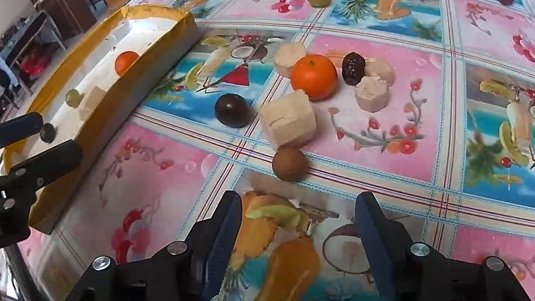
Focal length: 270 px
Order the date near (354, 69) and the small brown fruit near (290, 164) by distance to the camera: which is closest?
the small brown fruit
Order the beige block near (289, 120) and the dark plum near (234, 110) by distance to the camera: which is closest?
the beige block
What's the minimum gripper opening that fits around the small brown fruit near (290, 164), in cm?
2.2 cm
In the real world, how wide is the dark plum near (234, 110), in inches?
1.2 in
